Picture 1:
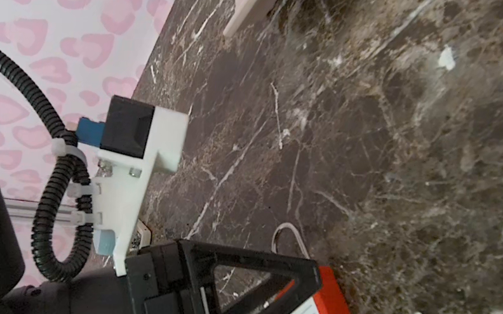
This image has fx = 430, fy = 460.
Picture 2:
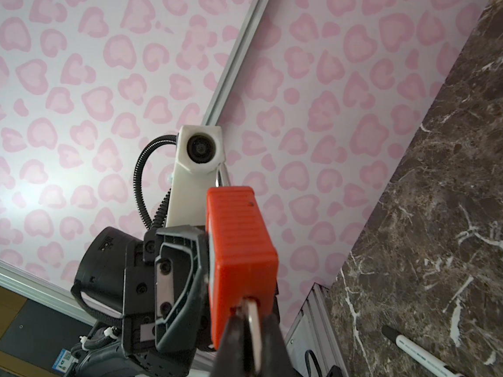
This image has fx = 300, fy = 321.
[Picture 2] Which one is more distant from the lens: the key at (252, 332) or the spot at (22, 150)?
the spot at (22, 150)
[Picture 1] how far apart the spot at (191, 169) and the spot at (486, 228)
12.1 inches
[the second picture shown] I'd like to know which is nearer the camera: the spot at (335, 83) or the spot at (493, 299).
the spot at (493, 299)
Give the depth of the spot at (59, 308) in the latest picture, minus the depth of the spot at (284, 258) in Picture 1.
19.9 inches
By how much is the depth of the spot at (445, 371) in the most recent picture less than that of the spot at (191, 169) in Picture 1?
4.9 inches
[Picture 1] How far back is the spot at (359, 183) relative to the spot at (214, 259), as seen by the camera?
2.1 inches
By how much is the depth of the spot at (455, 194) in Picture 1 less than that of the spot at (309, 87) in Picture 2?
16.5 inches
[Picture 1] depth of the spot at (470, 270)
8.0 inches
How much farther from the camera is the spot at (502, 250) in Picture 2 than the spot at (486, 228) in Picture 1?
5.3 inches
